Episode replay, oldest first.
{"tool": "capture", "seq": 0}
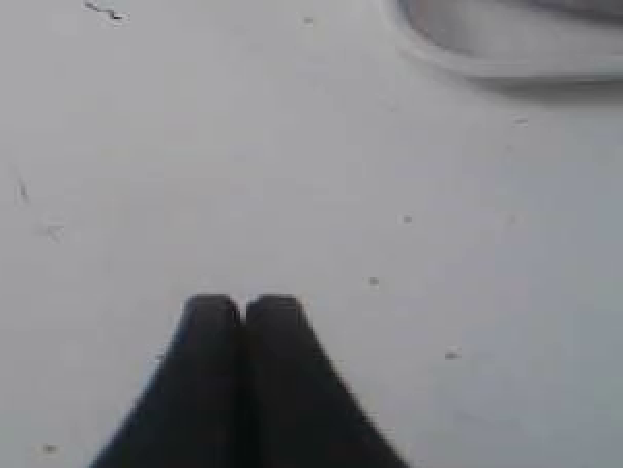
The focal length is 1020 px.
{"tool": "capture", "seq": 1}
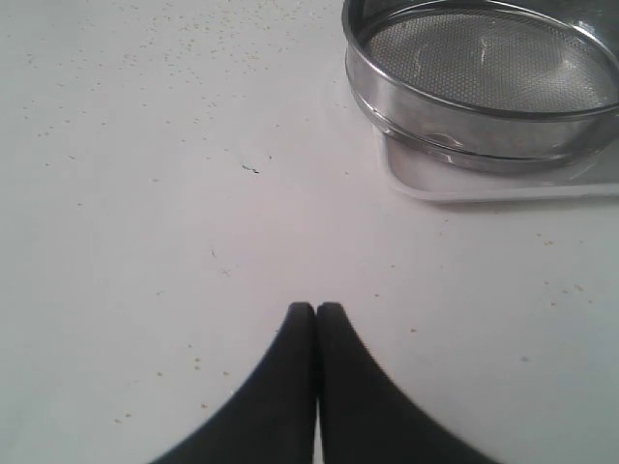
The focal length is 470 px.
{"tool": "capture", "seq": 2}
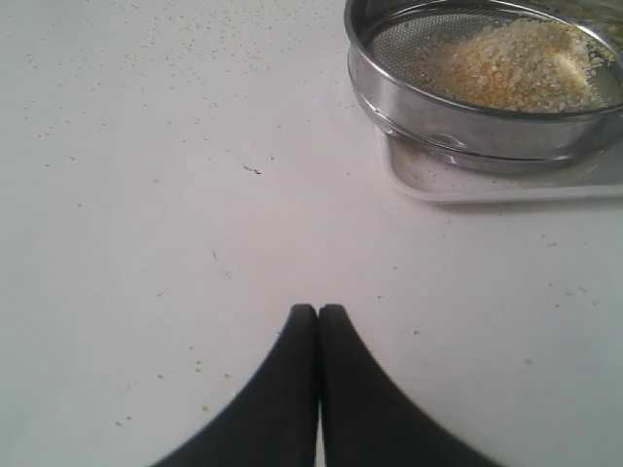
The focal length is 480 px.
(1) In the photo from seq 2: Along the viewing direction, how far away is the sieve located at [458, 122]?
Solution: It's about 11 in away.
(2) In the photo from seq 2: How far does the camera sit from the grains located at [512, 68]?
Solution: 13 in from the camera.
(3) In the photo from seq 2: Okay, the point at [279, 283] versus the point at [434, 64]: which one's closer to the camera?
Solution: The point at [279, 283].
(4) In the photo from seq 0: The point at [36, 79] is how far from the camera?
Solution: The point at [36, 79] sits about 11 in away.
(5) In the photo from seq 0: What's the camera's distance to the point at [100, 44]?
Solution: Looks like 12 in.
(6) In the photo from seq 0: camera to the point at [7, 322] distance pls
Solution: About 10 in from the camera.
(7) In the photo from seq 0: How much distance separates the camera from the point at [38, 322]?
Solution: It's 10 in away.
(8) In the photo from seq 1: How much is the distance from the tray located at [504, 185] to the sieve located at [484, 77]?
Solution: approx 4 in
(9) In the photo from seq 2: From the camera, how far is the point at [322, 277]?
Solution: The depth is 10 in.
